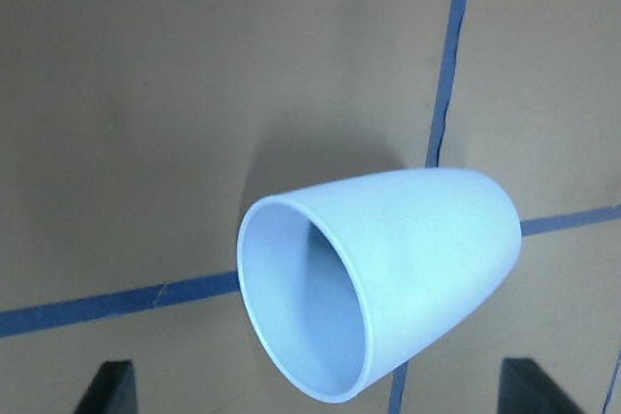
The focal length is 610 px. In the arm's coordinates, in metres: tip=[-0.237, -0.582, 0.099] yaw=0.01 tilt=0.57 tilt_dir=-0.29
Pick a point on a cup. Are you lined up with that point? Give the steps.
Cup: pixel (361, 267)
Spot straight below the gripper: (174, 246)
Offset right in the image ≈ 0.040 m
Offset up in the image ≈ 0.007 m (measured parallel to the ground, though from here the point appears below the landing spot)
Image right, in the arm's axes = (cos(yaw), sin(yaw)) = (cos(0.01), sin(0.01)) = (1.000, 0.010)
Image up, in the arm's axes = (-sin(yaw), cos(yaw)) = (-0.010, 1.000)
Move = offset right × image right + offset up × image up = 0.040 × (1.000, 0.010) + 0.007 × (-0.010, 1.000) = (0.040, 0.007) m
Goal = tip + move = (-0.237, -0.582) + (0.040, 0.007) = (-0.197, -0.575) m
Length of the move = √(0.040² + 0.007²) = 0.041 m
Lined up (within 0.02 m)? 0.041 ≥ 0.02, so no
